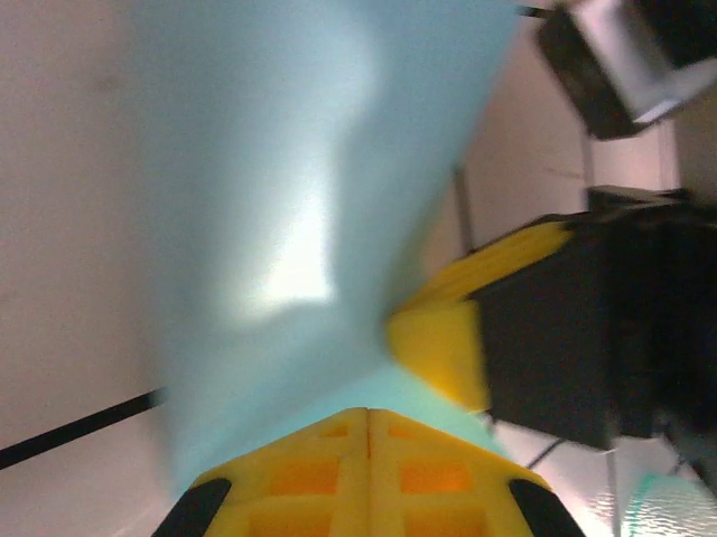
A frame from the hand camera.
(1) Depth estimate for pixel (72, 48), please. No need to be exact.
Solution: 9cm, roughly.
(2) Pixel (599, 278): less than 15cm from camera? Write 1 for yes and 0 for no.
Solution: 1
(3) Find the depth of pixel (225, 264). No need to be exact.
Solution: It's roughly 11cm from the lens.
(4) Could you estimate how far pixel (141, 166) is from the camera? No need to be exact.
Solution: Roughly 10cm from the viewpoint.
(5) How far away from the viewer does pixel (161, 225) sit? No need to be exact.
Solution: 10cm from the camera.
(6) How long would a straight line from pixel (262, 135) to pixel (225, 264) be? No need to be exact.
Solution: approx 4cm
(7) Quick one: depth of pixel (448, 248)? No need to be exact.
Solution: Approximately 16cm.
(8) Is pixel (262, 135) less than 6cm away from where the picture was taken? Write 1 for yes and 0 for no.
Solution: 0
